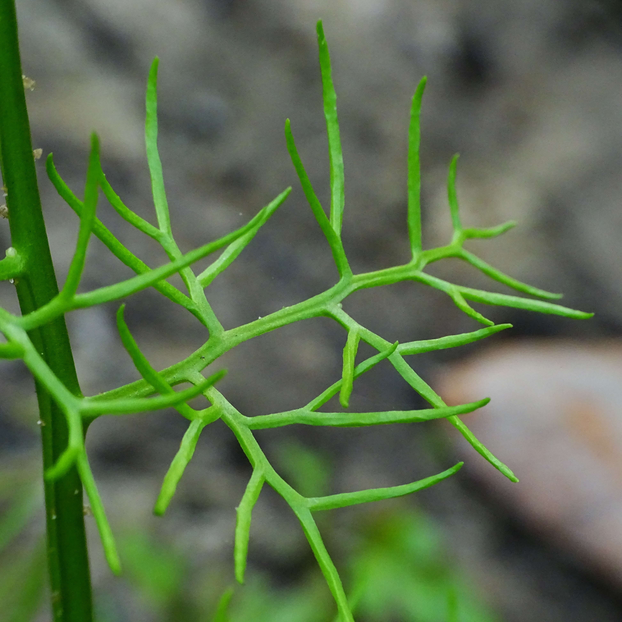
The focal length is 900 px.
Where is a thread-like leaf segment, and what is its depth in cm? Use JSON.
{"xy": [331, 133], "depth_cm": 4.6}
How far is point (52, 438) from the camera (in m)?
0.042
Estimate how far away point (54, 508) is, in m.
0.043
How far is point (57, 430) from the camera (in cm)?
4.2
